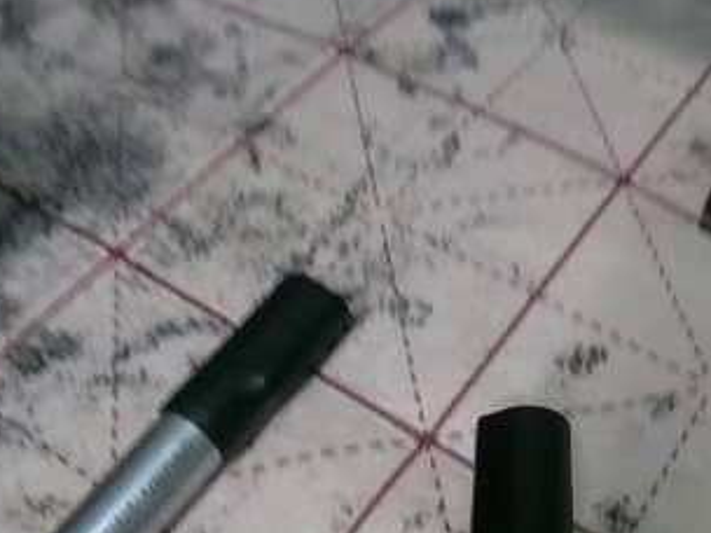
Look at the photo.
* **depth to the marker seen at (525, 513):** 6.0 inches
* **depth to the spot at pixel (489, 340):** 9.0 inches
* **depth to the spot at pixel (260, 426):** 8.4 inches
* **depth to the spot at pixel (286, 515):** 8.0 inches
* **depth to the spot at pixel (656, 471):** 7.9 inches
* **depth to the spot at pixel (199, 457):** 8.0 inches
